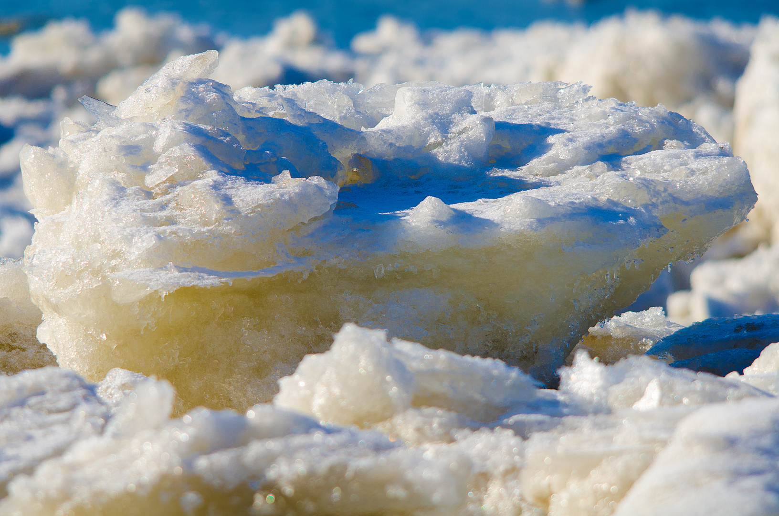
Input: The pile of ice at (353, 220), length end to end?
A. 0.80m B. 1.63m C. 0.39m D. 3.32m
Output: A
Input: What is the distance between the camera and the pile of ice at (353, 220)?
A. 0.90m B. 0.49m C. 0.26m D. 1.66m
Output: A
